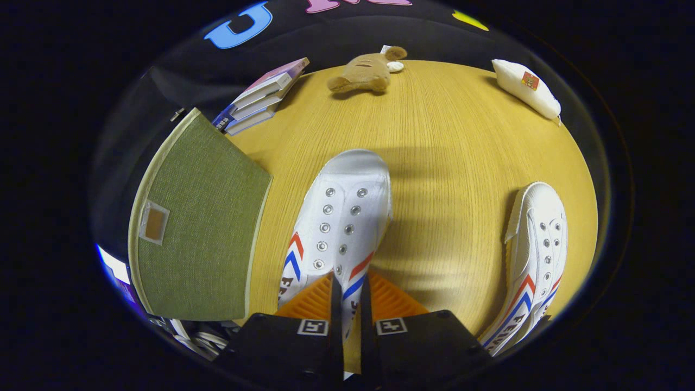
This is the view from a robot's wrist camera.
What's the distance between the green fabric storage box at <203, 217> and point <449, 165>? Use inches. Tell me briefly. Looks like 11.6in.
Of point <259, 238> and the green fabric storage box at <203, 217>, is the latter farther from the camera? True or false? False.
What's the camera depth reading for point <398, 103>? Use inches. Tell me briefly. 10.4in from the camera.
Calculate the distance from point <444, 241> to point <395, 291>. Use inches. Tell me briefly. About 3.5in apart.
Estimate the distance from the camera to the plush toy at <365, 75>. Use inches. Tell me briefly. Depth: 10.1in.
